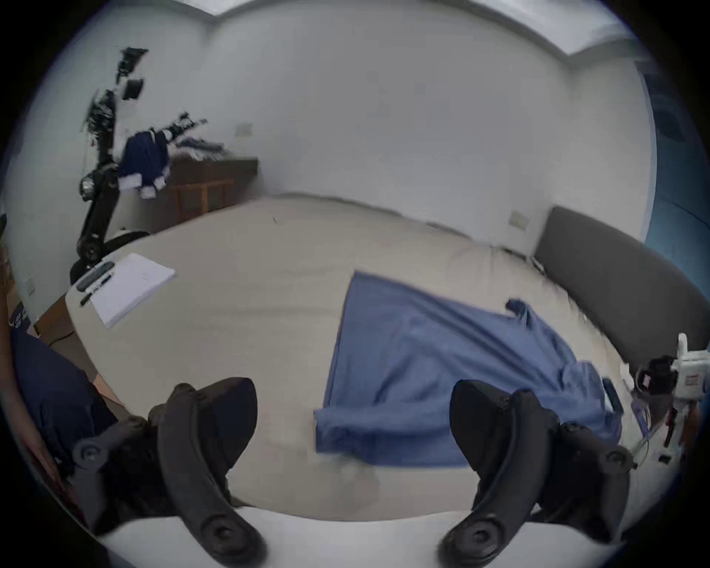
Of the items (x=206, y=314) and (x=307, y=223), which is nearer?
(x=206, y=314)

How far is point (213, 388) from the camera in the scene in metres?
0.063

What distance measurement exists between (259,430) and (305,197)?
1417 mm

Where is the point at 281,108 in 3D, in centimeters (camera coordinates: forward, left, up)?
(112.0, 54.0, 128.8)

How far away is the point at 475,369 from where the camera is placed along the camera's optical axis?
31.6 cm

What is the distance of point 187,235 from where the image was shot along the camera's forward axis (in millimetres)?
553

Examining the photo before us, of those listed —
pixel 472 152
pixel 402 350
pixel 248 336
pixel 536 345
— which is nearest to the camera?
pixel 248 336

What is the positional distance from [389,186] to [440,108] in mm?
668

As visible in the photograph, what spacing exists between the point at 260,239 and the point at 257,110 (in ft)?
4.521

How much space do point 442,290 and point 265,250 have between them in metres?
0.504

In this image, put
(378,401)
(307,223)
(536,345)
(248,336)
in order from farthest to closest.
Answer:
1. (307,223)
2. (536,345)
3. (248,336)
4. (378,401)

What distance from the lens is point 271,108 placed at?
1.121 metres

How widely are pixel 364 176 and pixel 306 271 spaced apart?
1.094 meters

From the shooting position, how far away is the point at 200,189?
91.9cm

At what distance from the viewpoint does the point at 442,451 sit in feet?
0.612

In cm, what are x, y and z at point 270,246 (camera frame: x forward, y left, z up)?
(57.8, 24.9, 11.1)

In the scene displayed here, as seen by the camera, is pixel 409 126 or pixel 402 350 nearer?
pixel 402 350

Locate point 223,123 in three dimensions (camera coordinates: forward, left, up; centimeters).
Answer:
(118.9, 111.3, 136.4)

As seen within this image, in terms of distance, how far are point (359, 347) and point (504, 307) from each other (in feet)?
1.649

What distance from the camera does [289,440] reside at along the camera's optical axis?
0.585ft

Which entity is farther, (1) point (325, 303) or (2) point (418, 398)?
(1) point (325, 303)

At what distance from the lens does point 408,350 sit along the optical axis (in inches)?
13.07

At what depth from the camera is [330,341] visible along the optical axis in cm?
32.2
